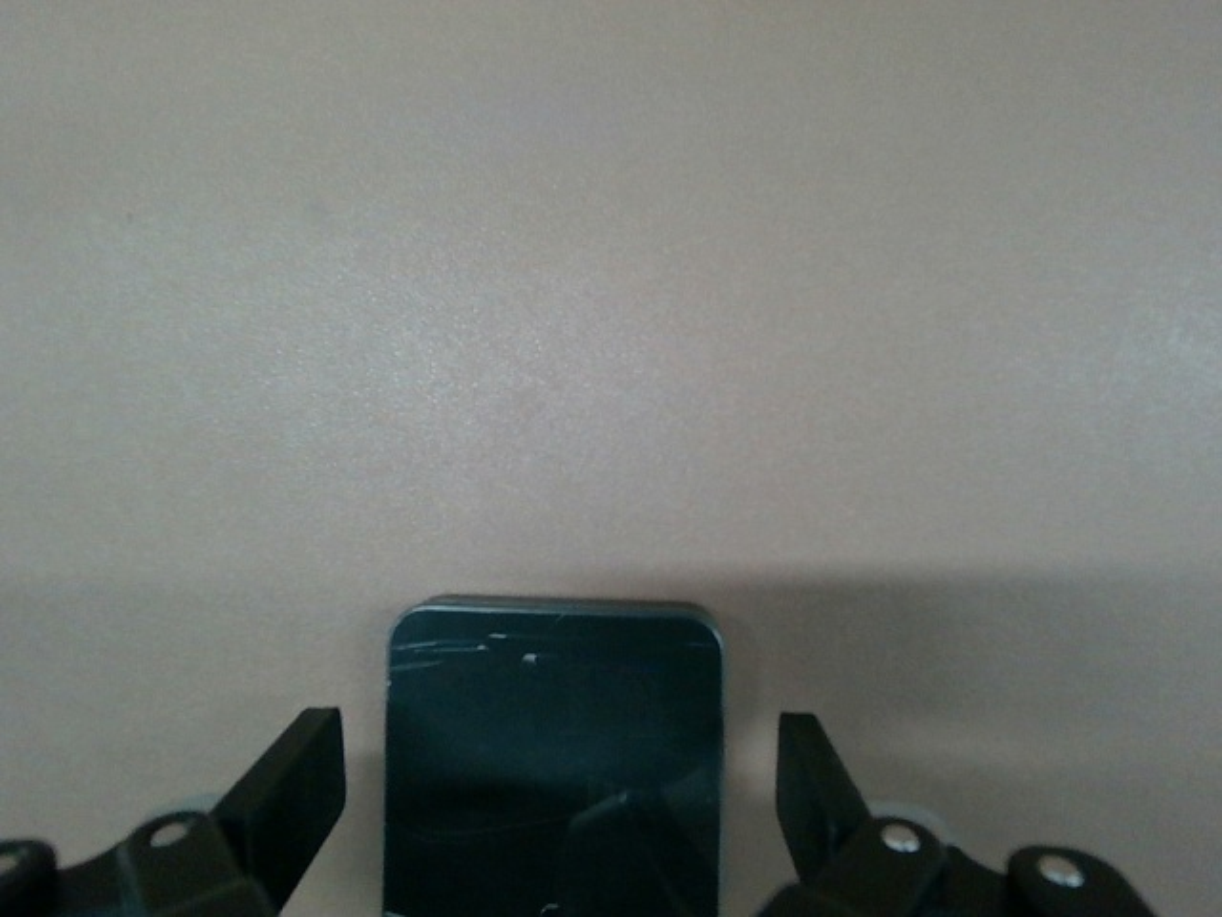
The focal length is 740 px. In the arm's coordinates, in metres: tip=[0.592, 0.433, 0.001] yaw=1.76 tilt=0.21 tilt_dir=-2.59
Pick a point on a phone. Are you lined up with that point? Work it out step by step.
Phone: pixel (554, 725)
Where the gripper would land: (567, 730)
Error right in the picture ≈ -0.002 m
Error up in the picture ≈ 0.002 m
Picture right, in the arm's axes = (cos(yaw), sin(yaw)) = (cos(1.76), sin(1.76)) = (-0.188, 0.982)
Picture up, in the arm's axes = (-sin(yaw), cos(yaw)) = (-0.982, -0.188)
Move = error right · picture right + error up · picture up = -0.002 · (-0.188, 0.982) + 0.002 · (-0.982, -0.188) = (-0.002, -0.002) m
Target = tip + move = (0.592, 0.433) + (-0.002, -0.002) = (0.590, 0.431) m
Length of the move = √((-0.002)² + (-0.002)²) = 0.003 m
Lined up (within 0.02 m)? 0.003 < 0.02, so yes
